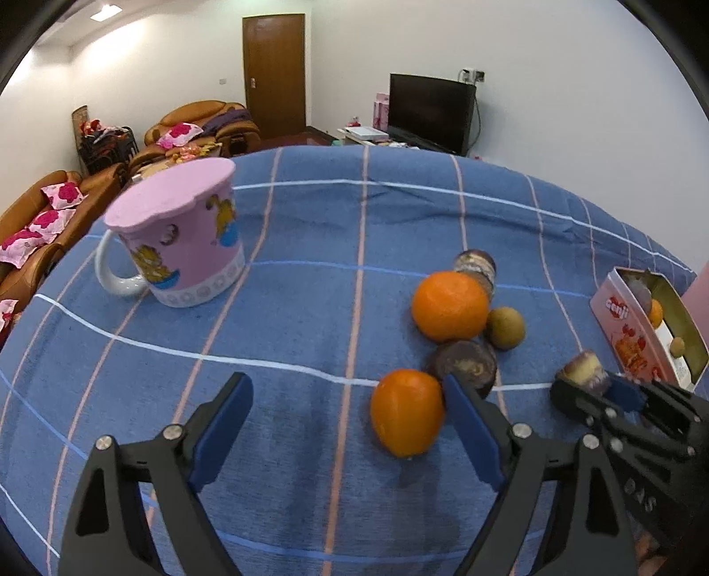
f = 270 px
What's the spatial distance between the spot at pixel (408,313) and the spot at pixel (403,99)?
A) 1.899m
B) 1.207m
A
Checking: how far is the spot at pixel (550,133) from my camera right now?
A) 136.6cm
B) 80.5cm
B
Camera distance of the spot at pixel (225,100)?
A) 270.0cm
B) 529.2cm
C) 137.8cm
A
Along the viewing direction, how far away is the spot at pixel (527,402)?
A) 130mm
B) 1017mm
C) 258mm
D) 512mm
A
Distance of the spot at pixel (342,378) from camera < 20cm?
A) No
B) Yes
B
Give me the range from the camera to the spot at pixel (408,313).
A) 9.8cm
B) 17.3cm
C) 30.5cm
B
